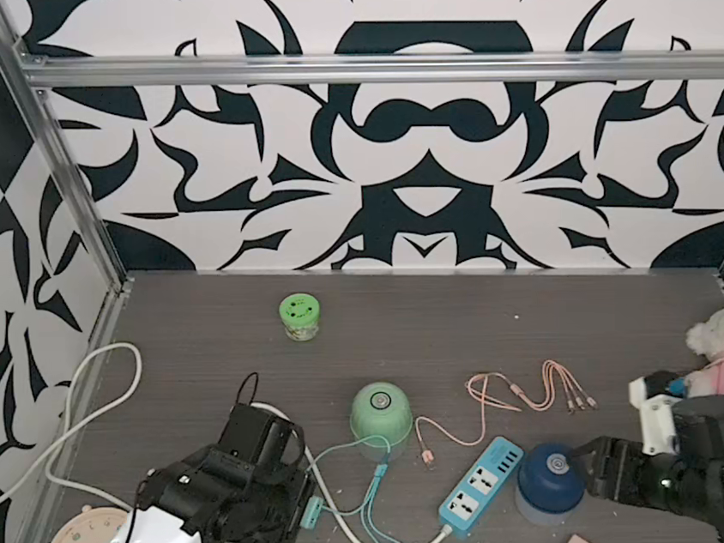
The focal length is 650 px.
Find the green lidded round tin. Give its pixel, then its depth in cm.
(300, 314), 109.9 cm
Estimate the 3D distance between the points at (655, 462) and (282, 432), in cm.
38.1
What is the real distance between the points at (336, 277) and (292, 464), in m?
0.613
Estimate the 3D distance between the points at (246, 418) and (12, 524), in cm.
55.6
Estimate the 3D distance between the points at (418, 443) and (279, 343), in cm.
30.4
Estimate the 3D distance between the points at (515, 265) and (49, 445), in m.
0.863
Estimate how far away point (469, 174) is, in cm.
110.8
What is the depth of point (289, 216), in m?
1.162
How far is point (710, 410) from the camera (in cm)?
57.0
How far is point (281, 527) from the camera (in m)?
0.719
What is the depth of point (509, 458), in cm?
95.1
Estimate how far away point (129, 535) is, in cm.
51.0
